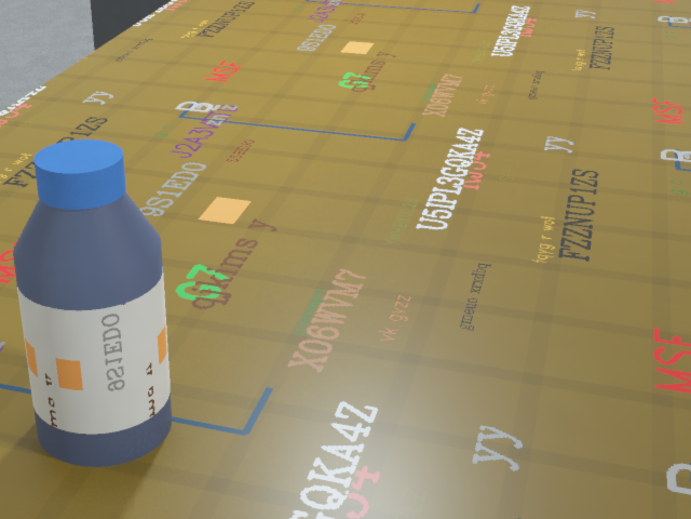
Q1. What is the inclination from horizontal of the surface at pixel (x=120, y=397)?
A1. ~90°

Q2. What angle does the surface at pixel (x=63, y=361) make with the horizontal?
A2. ~90°

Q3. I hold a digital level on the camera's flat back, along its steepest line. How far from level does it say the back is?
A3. ~62°

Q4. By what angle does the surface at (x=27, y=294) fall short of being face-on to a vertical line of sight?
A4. ~89°

